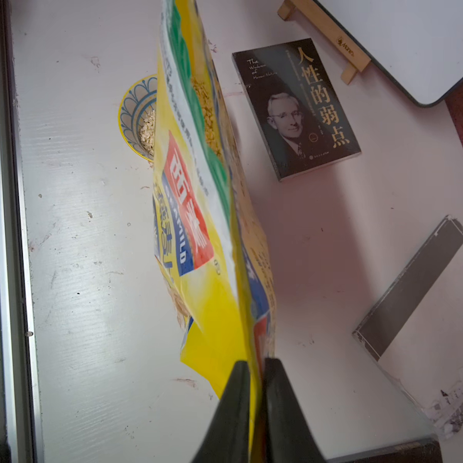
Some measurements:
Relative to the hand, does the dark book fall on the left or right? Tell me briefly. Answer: My answer: right.
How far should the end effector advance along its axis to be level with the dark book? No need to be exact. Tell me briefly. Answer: Estimated 383mm.
